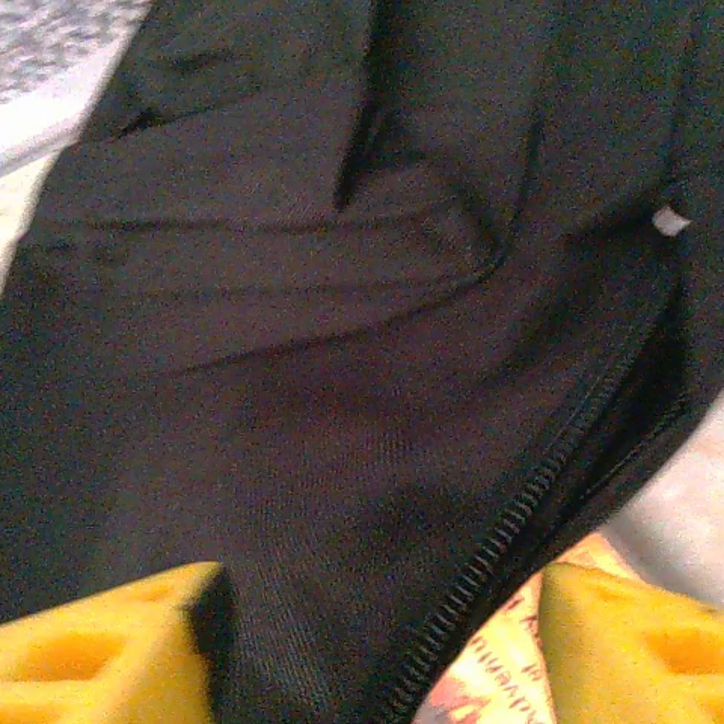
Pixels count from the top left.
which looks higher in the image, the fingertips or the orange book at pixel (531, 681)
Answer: the fingertips
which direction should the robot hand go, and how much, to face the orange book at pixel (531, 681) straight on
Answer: 5.8 cm right / 13.5 cm down
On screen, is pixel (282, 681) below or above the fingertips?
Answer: below
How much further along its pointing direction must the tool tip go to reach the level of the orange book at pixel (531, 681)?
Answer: 8.3 cm
